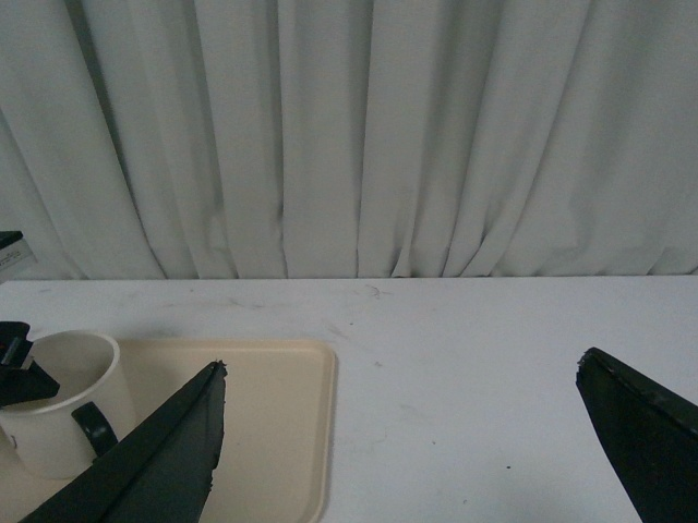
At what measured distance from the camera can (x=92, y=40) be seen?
0.45 meters

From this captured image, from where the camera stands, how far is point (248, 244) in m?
0.58

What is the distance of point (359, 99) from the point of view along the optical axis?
18.38 inches

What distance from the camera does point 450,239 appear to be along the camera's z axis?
578 mm

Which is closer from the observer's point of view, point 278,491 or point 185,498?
point 185,498

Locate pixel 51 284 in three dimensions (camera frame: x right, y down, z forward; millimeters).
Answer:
(-435, 26, 627)

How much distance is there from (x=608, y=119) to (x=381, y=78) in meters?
0.26

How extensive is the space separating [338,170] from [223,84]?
0.505 feet

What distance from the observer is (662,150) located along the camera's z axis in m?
0.49

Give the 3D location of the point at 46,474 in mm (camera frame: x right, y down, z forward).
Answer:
(-243, 167, 345)

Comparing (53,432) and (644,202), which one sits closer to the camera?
(53,432)

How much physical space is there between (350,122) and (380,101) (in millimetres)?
41

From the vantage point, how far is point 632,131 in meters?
0.48

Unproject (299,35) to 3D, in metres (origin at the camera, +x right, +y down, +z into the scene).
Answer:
(-0.049, -0.225, 0.418)

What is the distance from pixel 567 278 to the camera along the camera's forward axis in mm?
617

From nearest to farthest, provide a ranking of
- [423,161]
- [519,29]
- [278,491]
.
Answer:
[278,491] < [519,29] < [423,161]

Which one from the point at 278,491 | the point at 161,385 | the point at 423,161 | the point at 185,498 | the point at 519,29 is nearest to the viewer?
the point at 185,498

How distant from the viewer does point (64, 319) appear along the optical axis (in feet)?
1.82

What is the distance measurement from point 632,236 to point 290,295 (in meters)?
0.46

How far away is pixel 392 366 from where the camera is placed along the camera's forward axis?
0.47m

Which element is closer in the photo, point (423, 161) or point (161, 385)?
point (161, 385)

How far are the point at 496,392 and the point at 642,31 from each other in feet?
1.29

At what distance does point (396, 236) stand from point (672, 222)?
1.164ft
